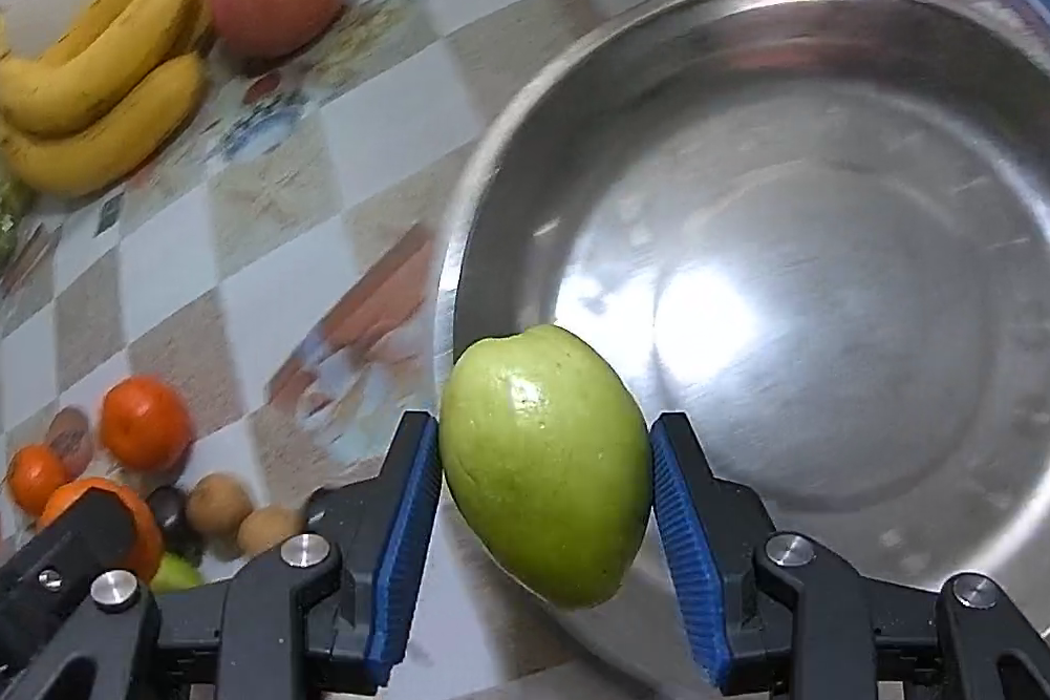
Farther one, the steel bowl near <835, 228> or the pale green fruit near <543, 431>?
the steel bowl
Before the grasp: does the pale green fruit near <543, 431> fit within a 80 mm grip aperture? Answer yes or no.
yes
